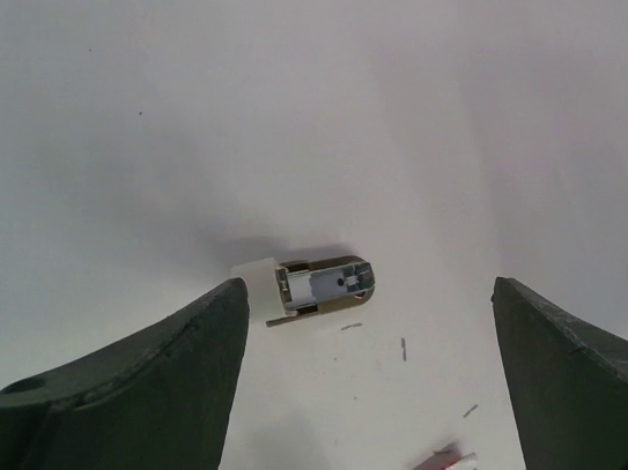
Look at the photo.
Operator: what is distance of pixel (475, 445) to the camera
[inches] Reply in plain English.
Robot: Measured from the camera, pixel (475, 445) is 11.0 in away.
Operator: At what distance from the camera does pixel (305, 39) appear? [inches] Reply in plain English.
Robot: The camera sees pixel (305, 39) at a depth of 11.8 in.
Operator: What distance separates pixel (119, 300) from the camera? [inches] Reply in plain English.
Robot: From where the picture was taken, pixel (119, 300) is about 8.7 in away.
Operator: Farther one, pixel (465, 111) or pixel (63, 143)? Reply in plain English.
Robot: Between pixel (465, 111) and pixel (63, 143), the object deeper in the scene is pixel (465, 111).
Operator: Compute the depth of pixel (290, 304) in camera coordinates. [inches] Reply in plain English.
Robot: Pixel (290, 304) appears at a camera distance of 9.2 in.
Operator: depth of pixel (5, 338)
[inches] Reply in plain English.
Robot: Pixel (5, 338) sits 8.0 in from the camera.
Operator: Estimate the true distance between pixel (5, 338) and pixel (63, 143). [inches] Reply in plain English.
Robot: Pixel (63, 143) lies at a distance from pixel (5, 338) of about 3.3 in.
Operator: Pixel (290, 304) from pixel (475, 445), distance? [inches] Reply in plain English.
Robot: Measured point to point, pixel (290, 304) and pixel (475, 445) are 5.7 in apart.
